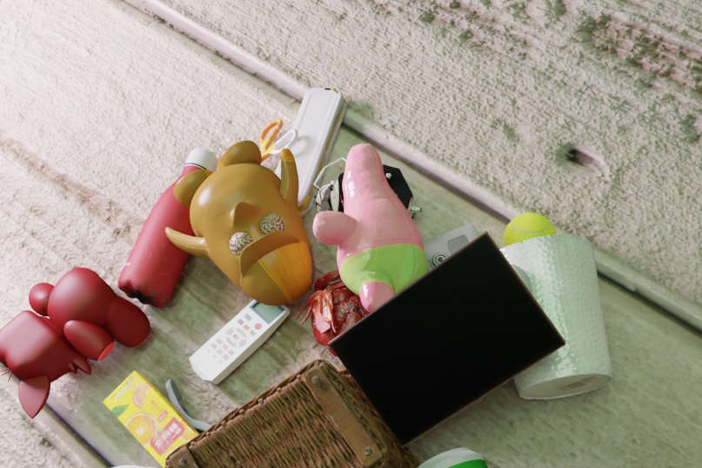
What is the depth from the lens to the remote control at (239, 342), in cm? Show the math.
Opposite edges: (201, 379), (285, 304)
True span across the view ≈ 14.7 cm
Span in pixels = √((285 − 201)² + (379 − 304)²) = 113 px
Focal length ≈ 800 px
Distance = focal length × true span / span in pixels = 800 × 14.7 / 113 = 104.1 cm
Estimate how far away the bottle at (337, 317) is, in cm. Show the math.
Opposite edges: (316, 280), (353, 326)
True span across the view ≈ 7.4 cm
Span in pixels = √((353 − 316)² + (326 − 280)²) = 59 px
Distance = focal length × true span / span in pixels = 800 × 7.4 / 59 = 100.3 cm
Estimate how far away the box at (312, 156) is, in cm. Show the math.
Opposite edges: (339, 92), (300, 209)
True span across the view ≈ 17.7 cm
Span in pixels = √((339 − 300)² + (209 − 92)²) = 123 px
Distance = focal length × true span / span in pixels = 800 × 17.7 / 123 = 115.1 cm
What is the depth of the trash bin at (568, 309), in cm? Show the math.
Opposite edges: (543, 235), (564, 398)
True span across the view ≈ 19.0 cm
Span in pixels = √((564 − 543)² + (398 − 235)²) = 164 px
Distance = focal length × true span / span in pixels = 800 × 19.0 / 164 = 92.7 cm
